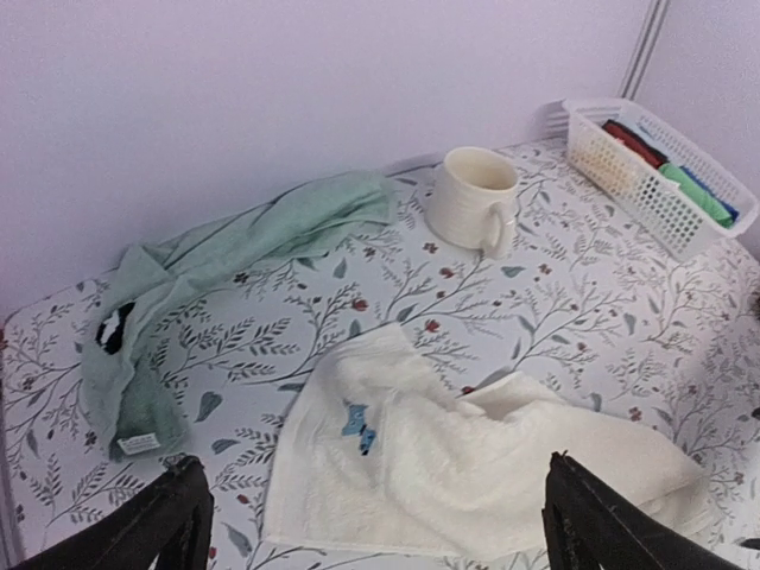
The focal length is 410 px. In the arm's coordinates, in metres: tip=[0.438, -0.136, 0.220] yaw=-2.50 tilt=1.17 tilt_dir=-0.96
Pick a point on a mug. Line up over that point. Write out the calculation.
Mug: pixel (470, 208)
Where the gripper would land: (351, 543)
Error right in the picture ≈ 0.113 m
Error up in the picture ≈ 0.313 m
Picture right, in the arm's axes = (cos(yaw), sin(yaw)) = (cos(-2.50), sin(-2.50)) = (-0.801, -0.598)
Picture up, in the arm's axes = (-sin(yaw), cos(yaw)) = (0.598, -0.801)
Move = error right × picture right + error up × picture up = 0.113 × (-0.801, -0.598) + 0.313 × (0.598, -0.801) = (0.097, -0.318) m
New position = tip + move = (0.438, -0.136) + (0.097, -0.318) = (0.535, -0.454) m
Length of the move = √(0.097² + (-0.318)²) = 0.332 m
Lined up before the move (within 0.02 m)? 0.332 ≥ 0.02, so no
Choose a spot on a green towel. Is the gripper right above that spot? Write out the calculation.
Green towel: pixel (133, 412)
Where the gripper would land: (351, 543)
Error right in the picture ≈ -0.187 m
Error up in the picture ≈ 0.081 m
Picture right, in the arm's axes = (cos(yaw), sin(yaw)) = (cos(-2.50), sin(-2.50)) = (-0.801, -0.598)
Picture up, in the arm's axes = (-sin(yaw), cos(yaw)) = (0.598, -0.801)
Move = error right × picture right + error up × picture up = -0.187 × (-0.801, -0.598) + 0.081 × (0.598, -0.801) = (0.198, 0.047) m
New position = tip + move = (0.438, -0.136) + (0.198, 0.047) = (0.636, -0.089) m
Length of the move = √(0.198² + 0.047²) = 0.204 m
Lined up (within 0.02 m)? 0.204 ≥ 0.02, so no
